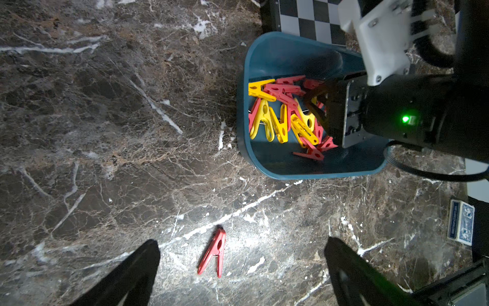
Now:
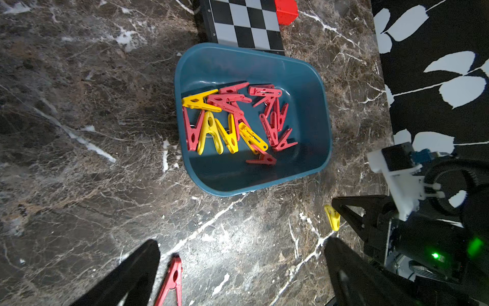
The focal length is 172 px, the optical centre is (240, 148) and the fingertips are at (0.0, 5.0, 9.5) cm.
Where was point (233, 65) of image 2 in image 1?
[293, 56]
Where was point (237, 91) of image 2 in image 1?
[293, 83]
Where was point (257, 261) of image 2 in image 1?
[292, 253]
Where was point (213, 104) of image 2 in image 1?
[269, 93]
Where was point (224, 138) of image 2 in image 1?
[276, 127]
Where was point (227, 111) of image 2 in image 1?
[281, 101]
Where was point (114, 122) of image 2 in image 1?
[184, 99]
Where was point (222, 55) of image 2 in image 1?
[286, 45]
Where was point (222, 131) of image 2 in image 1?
[274, 120]
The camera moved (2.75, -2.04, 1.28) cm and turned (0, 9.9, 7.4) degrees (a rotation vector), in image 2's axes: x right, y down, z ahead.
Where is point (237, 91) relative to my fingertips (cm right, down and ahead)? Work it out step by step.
In image 1: (293, 83)
Lens distortion: small
Without the rotation = (293, 83) rotated by (0, -9.9, -7.4) degrees = (253, 81)
Disparity in x = 253 − 237 = 16 px
Pixels from centre = 253 − 240 = 13 px
Depth = (focal length × move right − pixels from centre × move ahead) ÷ disparity = (172 × 2.75 − 13 × 1.28) ÷ 16 = (473 − 16.64) ÷ 16 = 456.36 ÷ 16 = 28.5 cm
Right of the camera ≈ -0.4 cm
Down from the camera ≈ -8.9 cm
Offset = (right, down, depth) − fingertips = (-0.4, -8.9, 28.5) − (0.0, 5.0, 9.5) = (-0.4, -13.9, 19.0) cm
Is that point where the fingertips would close? no
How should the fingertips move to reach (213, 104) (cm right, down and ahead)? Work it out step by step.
In image 1: (269, 93)
Lens distortion: small
Without the rotation = (269, 93) rotated by (0, -9.9, -7.4) degrees = (232, 92)
Disparity in x = 232 − 213 = 19 px
Pixels from centre = 232 − 240 = -8 px
Depth = (focal length × move right − pixels from centre × move ahead) ÷ disparity = (172 × 2.75 − (-8) × 1.28) ÷ 19 = (473 − (-10.24)) ÷ 19 = 483.24 ÷ 19 = 25.4 cm
Right of the camera ≈ -4.0 cm
Down from the camera ≈ -6.0 cm
Offset = (right, down, depth) − fingertips = (-4.0, -6.0, 25.4) − (0.0, 5.0, 9.5) = (-4.0, -11.0, 15.9) cm
Is that point where the fingertips would close? no
